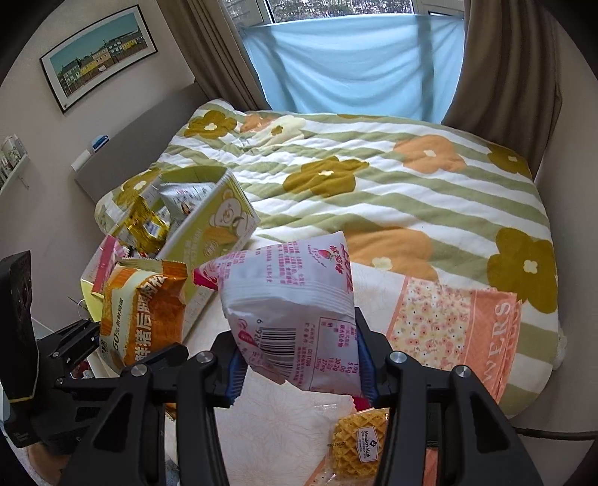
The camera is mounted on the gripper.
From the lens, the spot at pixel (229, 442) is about 21.1 cm away.
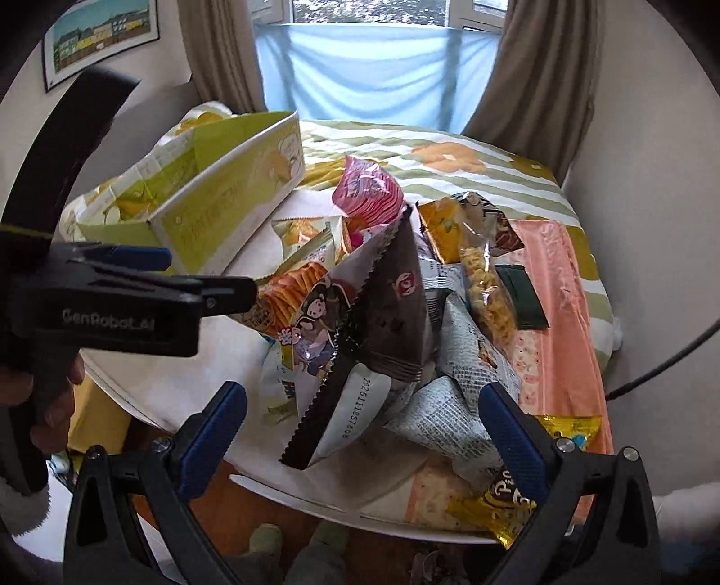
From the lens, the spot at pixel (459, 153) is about 90.5 cm away.
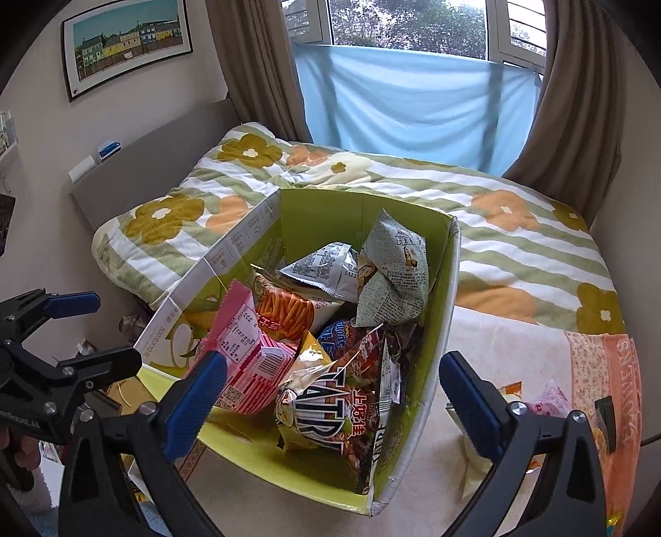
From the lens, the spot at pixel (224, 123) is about 114.6 cm away.
